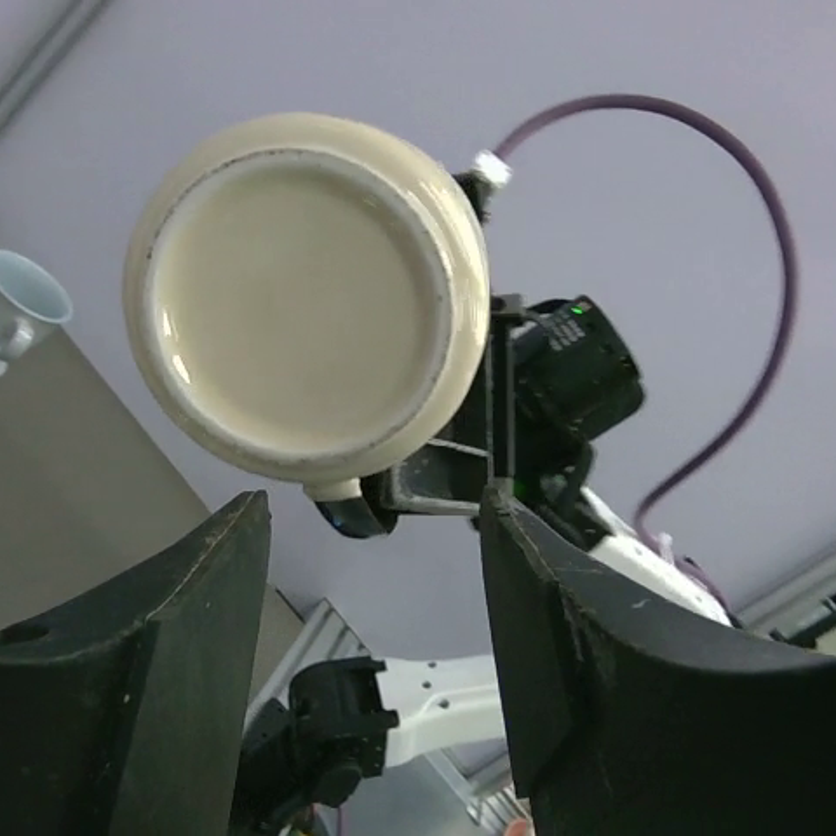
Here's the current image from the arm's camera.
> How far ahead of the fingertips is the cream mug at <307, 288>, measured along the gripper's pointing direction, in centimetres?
That'd be 4 centimetres.
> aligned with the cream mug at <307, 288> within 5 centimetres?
Yes.
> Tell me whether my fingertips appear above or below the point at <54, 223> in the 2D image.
In the 2D image, the fingertips are below the point at <54, 223>.
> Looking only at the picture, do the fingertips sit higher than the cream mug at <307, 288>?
No.
